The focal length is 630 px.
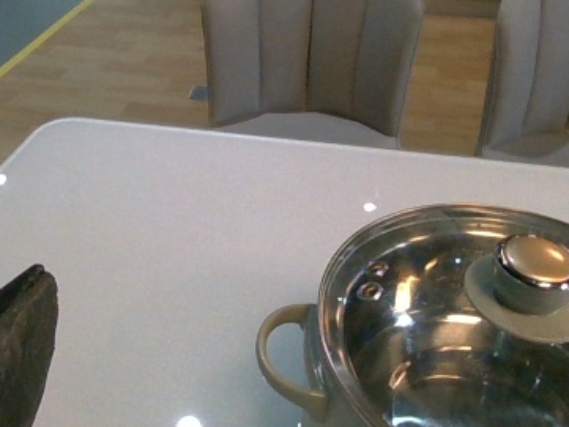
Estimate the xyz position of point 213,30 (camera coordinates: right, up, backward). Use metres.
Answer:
(-0.156, 0.402, -1.353)

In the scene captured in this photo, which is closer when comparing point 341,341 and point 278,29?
point 341,341

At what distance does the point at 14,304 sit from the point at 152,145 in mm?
771

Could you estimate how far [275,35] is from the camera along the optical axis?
143.8 centimetres

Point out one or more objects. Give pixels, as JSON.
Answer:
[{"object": "pot", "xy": [492, 402]}]

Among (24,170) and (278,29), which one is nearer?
(24,170)

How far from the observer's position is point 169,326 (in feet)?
1.88

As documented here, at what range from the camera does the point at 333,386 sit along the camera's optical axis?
35.9cm

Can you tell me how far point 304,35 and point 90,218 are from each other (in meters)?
0.90

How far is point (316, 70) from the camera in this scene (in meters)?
1.50

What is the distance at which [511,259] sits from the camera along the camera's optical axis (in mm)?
346

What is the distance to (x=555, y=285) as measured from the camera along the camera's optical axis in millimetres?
330

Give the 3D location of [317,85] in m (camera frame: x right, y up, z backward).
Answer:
(0.080, 0.311, -1.520)

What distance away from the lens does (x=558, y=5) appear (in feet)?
4.33

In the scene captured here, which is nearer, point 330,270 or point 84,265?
point 330,270

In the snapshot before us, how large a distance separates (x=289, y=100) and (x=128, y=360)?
108.3cm

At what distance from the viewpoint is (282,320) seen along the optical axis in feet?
1.32

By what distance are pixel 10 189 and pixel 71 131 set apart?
0.492ft
